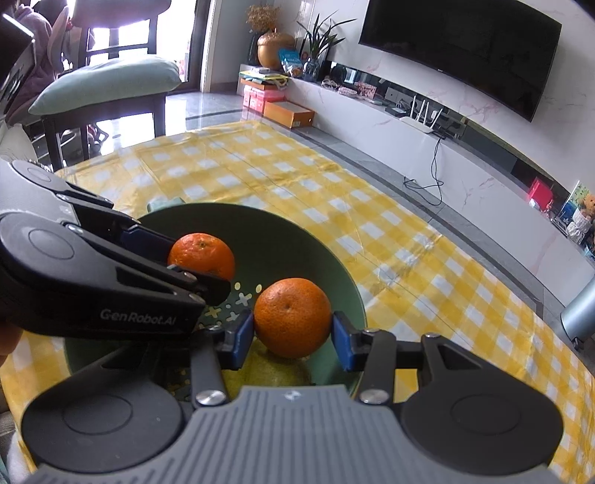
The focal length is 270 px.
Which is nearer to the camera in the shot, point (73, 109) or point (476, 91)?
point (73, 109)

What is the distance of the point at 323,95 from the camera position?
167.5cm

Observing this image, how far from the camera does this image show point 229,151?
1.543ft

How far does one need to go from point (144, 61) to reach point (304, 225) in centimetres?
71.4

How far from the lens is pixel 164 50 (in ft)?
5.993

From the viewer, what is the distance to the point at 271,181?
1.376 feet

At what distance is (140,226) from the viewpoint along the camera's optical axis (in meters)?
0.158

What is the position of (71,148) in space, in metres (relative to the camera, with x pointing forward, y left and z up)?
(1.024, 1.138, 0.524)

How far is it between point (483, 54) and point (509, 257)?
1139mm

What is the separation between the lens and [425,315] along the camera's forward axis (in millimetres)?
285

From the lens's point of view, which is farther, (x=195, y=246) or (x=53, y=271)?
(x=195, y=246)

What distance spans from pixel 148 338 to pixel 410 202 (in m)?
1.420

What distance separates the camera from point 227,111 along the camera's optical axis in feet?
6.084

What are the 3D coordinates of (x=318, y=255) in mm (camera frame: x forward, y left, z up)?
(214, -20, -4)

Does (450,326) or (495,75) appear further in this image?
(495,75)

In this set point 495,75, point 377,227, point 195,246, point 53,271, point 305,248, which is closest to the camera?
point 53,271

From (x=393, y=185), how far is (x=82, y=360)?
59.67 inches

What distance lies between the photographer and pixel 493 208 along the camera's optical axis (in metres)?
1.200

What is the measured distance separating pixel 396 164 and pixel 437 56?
2.471ft

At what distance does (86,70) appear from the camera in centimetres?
53.3

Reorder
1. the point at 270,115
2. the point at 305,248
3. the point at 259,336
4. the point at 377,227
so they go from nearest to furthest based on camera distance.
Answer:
the point at 259,336, the point at 305,248, the point at 377,227, the point at 270,115

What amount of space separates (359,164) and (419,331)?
4.575 ft

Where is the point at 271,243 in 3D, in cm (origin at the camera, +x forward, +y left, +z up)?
(23.5, 1.8, 0.6)
